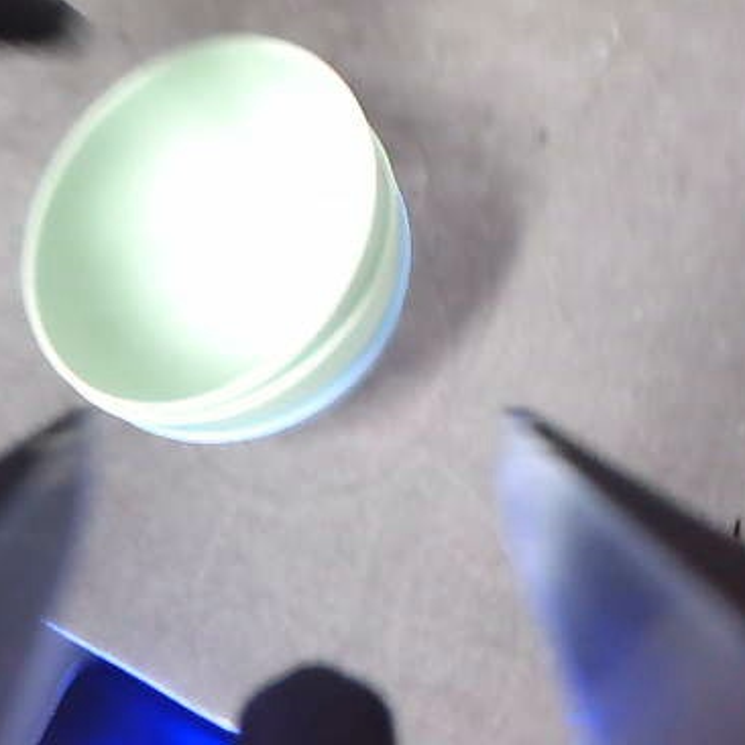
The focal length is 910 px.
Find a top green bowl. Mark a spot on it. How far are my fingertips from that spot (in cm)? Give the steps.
Where the fingertips would meet: at (300, 430), depth ≈ 13.4 cm
Top green bowl: at (200, 224), depth ≈ 33.1 cm
Ahead = object depth - fingertip depth = 33.1 - 13.4 = 19.7 cm
Right of the fingertips ≈ -3.6 cm
Down from the fingertips ≈ -3.6 cm
Straight-line distance = √(ahead² + right² + down²) = √(19.7² + (-3.6)² + (-3.6)²) = 20.3 cm
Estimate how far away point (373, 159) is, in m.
0.28
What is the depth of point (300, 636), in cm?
32.9
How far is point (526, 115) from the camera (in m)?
0.39
